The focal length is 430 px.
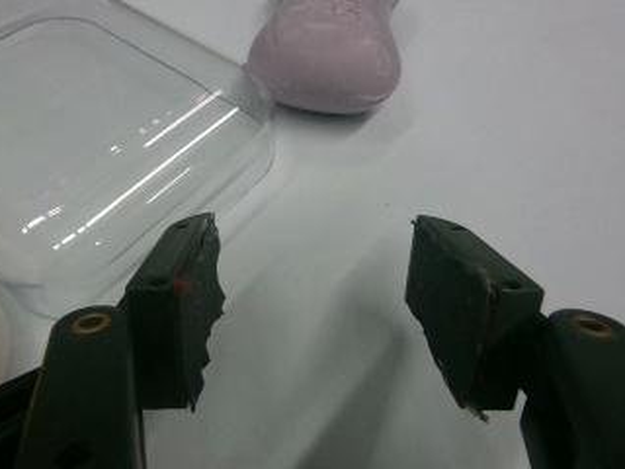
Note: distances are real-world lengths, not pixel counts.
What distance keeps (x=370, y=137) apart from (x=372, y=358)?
0.258ft

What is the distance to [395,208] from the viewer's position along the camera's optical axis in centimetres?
13.7

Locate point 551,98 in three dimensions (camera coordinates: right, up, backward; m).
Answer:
(0.092, 0.053, -0.172)

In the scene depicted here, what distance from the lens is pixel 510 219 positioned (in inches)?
5.44

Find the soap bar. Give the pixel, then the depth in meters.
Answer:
(329, 59), 0.132 meters

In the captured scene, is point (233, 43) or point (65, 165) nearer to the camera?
point (65, 165)

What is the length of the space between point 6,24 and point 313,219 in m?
0.163

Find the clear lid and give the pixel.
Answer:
[57, 147]

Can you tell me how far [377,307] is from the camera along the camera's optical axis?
0.117 meters

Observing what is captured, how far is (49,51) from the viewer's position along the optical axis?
0.539 ft

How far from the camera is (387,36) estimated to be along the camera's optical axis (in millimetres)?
141

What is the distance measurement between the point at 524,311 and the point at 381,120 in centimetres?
10.3

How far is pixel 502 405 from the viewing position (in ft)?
0.251

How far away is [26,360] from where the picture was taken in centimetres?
10.2

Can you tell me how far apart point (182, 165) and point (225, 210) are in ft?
0.078

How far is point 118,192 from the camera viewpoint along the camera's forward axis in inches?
5.11

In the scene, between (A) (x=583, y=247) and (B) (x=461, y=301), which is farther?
(A) (x=583, y=247)

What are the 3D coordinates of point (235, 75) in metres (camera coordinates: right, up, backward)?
(-0.031, 0.063, -0.165)

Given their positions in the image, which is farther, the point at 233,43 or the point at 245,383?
the point at 233,43
